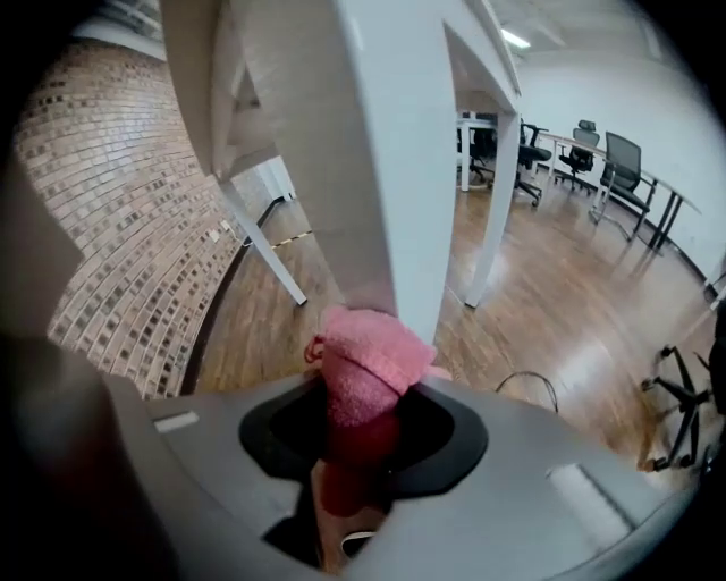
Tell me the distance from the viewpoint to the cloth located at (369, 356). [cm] 7.2 centimetres
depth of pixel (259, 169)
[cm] 247.0 centimetres
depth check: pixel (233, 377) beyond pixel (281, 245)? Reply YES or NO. NO
